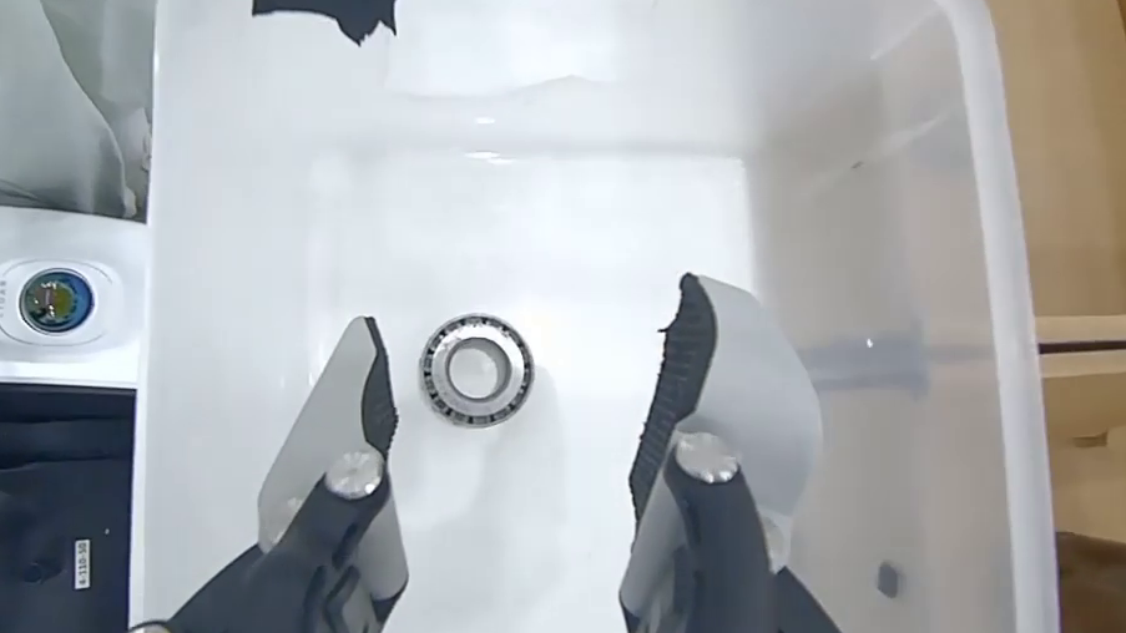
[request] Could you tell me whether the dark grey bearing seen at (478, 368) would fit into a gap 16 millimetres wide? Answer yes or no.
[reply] no
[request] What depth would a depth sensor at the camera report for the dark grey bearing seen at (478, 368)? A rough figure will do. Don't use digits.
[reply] two hundred twelve millimetres
